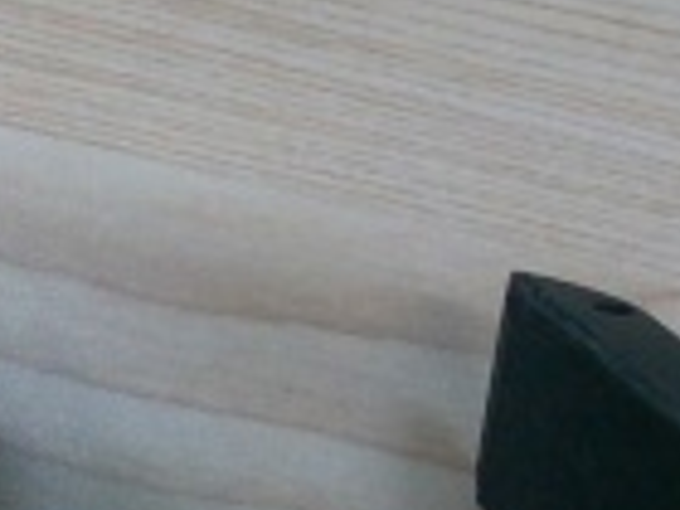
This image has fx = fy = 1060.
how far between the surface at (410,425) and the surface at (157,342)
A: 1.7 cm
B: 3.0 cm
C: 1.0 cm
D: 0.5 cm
B
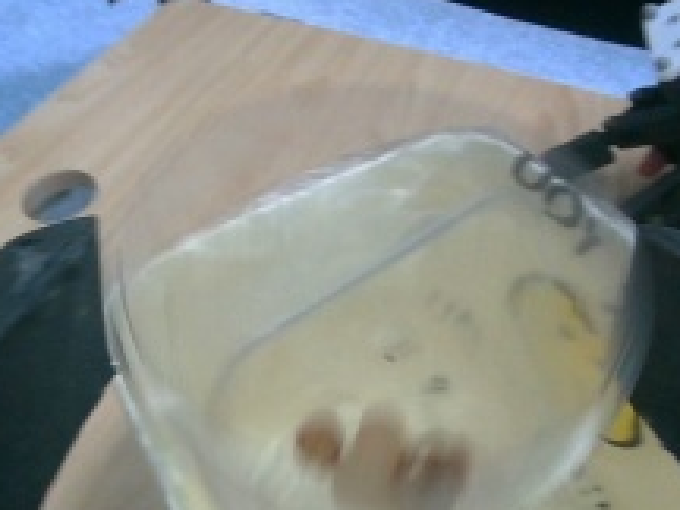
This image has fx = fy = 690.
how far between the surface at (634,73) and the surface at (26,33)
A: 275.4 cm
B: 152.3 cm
B
